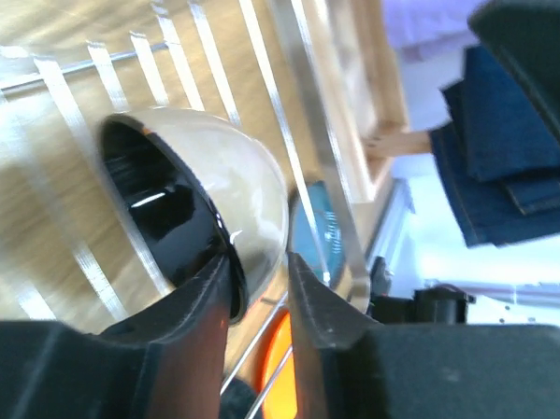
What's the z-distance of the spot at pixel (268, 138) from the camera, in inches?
The spot at pixel (268, 138) sits about 14.4 in away.
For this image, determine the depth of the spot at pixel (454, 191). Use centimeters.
The depth is 41.8 cm.
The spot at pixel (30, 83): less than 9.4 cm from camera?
no
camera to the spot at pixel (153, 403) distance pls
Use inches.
2.3 in from the camera.
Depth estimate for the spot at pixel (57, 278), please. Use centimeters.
About 19.7 cm.
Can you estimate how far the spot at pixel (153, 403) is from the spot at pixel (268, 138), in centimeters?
32.5 cm
